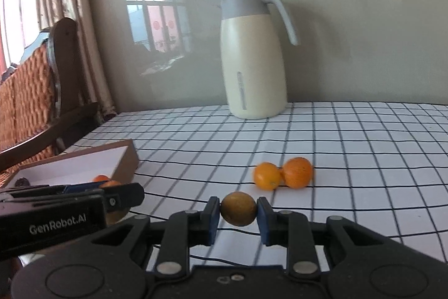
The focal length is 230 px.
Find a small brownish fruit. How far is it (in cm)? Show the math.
Pixel: (238, 208)
Opposite edges: (237, 226), (239, 191)
Size in pixels = sqrt((239 - 237)**2 + (226 - 191)**2) = 35 px
Actual size ~ 2.1 cm
Depth = focal length * actual size / size in pixels = 230 * 2.1 / 35 = 13.8 cm
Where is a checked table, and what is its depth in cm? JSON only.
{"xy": [383, 160], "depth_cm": 29.2}
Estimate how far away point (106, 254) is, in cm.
5.6
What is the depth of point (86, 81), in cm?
68.1
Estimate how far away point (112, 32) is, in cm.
63.3
